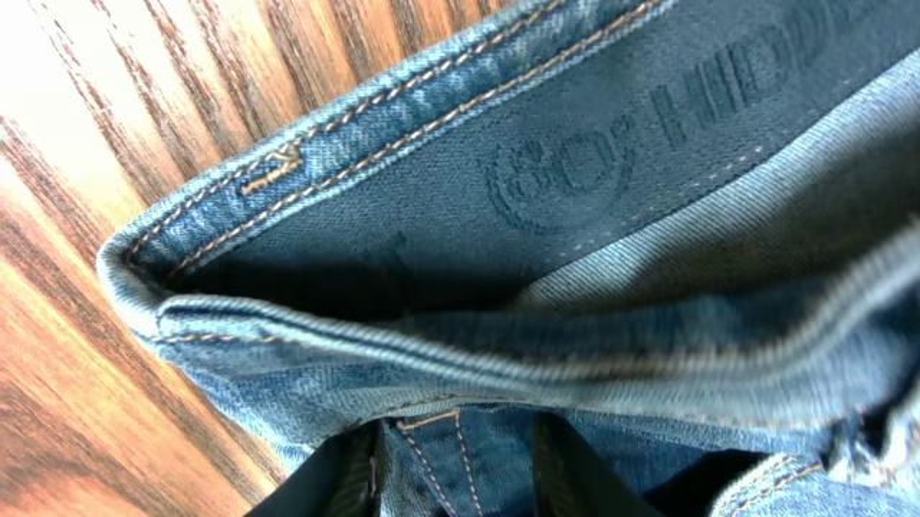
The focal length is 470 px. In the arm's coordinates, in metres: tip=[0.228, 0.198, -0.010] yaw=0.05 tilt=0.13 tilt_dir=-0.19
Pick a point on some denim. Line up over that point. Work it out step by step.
Denim: at (582, 227)
Spot straight below the gripper: (456, 424)
Gap right in the image ≈ 0.021 m
Gap up in the image ≈ 0.043 m
Image right, in the arm's axes = (cos(yaw), sin(yaw)) = (cos(0.05), sin(0.05)) = (0.999, 0.050)
Image up, in the arm's axes = (-sin(yaw), cos(yaw)) = (-0.050, 0.999)
Move = gap right · image right + gap up · image up = 0.021 · (0.999, 0.050) + 0.043 · (-0.050, 0.999) = (0.019, 0.044) m
Target = tip + move = (0.228, 0.198) + (0.019, 0.044) = (0.247, 0.242) m
Length of the move = √(0.019² + 0.044²) = 0.048 m
Lined up before moving (within 0.02 m)? 0.048 ≥ 0.02, so no
